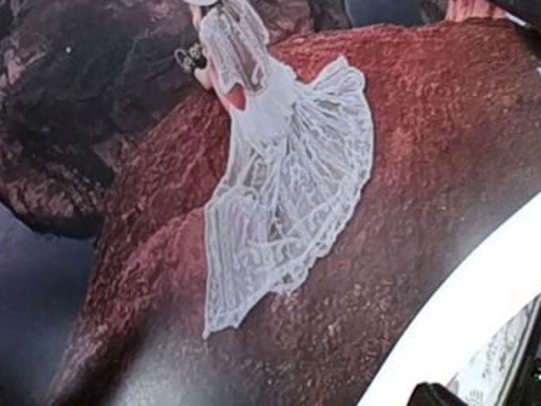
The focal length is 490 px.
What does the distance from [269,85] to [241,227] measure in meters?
0.051

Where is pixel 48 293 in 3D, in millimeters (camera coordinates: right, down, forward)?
(-52, 22, 105)

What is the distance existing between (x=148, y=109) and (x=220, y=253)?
0.153 feet

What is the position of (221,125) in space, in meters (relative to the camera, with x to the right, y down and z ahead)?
(-0.015, -0.024, 0.148)

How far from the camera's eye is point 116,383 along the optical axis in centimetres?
11.6

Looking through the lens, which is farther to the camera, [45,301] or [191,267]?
[191,267]

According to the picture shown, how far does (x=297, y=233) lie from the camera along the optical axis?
167 millimetres

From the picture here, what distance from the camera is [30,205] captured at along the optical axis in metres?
0.104

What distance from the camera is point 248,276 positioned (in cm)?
15.0

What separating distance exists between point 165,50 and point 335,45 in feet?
0.270

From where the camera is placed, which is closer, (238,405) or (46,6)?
(46,6)

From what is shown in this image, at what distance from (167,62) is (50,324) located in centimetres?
8.0

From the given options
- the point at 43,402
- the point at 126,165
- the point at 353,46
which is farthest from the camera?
the point at 353,46

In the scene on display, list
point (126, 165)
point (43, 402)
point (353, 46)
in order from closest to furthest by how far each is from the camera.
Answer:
point (43, 402)
point (126, 165)
point (353, 46)

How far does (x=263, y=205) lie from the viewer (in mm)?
157

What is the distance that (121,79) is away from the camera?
0.409 feet

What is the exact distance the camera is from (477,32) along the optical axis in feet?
0.698

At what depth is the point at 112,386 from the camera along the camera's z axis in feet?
0.377

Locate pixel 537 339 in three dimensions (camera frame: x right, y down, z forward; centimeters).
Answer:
(22.8, 11.6, 36.5)

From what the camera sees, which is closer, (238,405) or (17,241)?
(17,241)

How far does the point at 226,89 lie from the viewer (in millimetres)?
151

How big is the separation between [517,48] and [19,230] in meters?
0.222

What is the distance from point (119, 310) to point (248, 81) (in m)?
0.085
